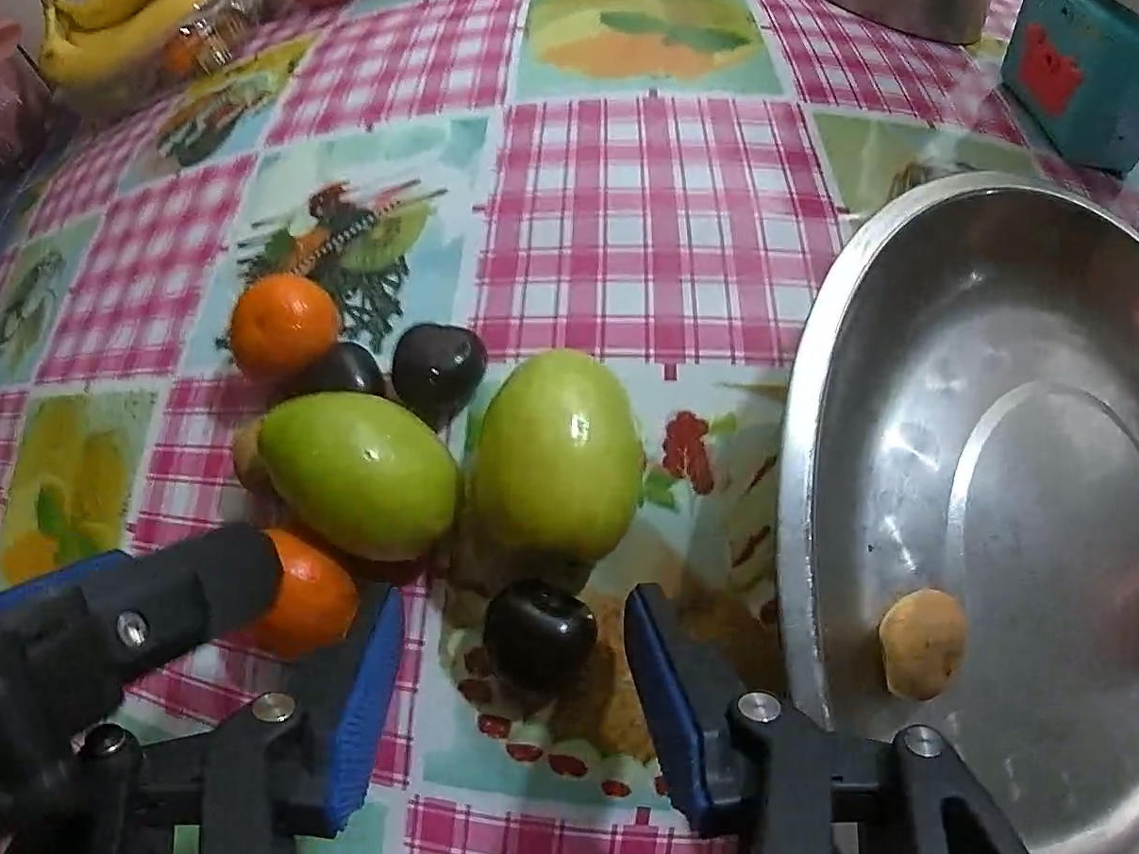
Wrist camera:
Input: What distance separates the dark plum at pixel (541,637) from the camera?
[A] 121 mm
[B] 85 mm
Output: [A] 121 mm
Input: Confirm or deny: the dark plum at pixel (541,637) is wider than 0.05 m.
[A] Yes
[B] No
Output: [B] No
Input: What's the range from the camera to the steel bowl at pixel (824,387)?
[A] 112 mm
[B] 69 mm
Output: [A] 112 mm
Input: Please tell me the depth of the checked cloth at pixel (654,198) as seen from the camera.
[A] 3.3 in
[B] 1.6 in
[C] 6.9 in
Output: [C] 6.9 in
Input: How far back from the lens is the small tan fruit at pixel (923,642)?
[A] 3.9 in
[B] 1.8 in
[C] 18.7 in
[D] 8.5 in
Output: [A] 3.9 in
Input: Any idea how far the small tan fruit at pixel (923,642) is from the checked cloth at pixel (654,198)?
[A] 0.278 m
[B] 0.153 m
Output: [B] 0.153 m
